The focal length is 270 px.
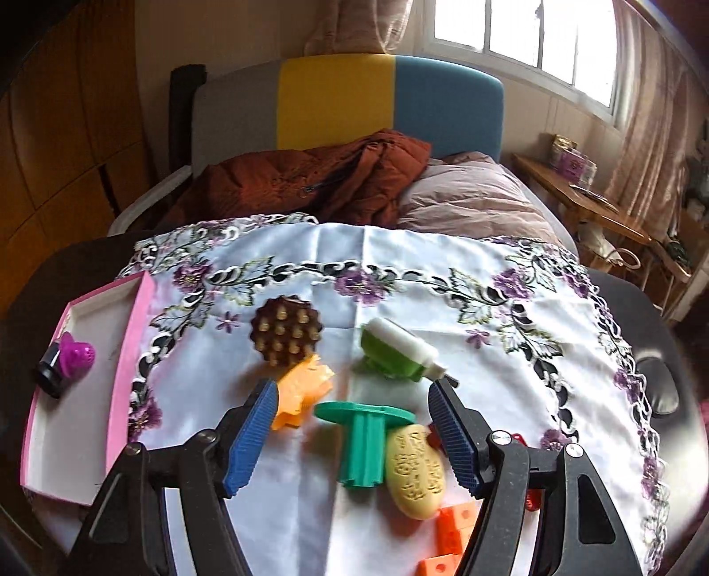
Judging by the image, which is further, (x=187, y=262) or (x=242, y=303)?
(x=187, y=262)

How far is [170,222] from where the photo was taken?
0.653 m

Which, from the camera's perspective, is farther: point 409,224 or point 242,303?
point 409,224

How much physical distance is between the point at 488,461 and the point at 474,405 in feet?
0.562

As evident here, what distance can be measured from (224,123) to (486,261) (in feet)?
3.125

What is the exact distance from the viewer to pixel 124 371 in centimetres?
19.6

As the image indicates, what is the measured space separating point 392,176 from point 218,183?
18.35 inches

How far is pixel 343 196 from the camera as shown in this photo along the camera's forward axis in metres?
0.574

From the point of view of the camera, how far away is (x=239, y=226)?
401mm

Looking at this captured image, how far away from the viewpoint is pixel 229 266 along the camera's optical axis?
0.336m

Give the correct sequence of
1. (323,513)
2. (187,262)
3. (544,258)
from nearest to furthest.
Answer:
(323,513)
(187,262)
(544,258)

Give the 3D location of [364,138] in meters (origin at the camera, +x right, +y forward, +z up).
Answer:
(0.031, 0.641, 0.472)

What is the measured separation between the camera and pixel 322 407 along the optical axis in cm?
18.6

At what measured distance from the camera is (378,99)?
656 millimetres

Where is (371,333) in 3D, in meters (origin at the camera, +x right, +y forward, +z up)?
(0.015, 0.219, -0.019)

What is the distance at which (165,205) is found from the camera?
77.8 centimetres

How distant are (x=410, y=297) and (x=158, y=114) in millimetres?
1546

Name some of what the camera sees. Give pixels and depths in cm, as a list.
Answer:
- rust quilt (309, 177): 58.2 cm
- brown studded disc (286, 337): 22.2 cm
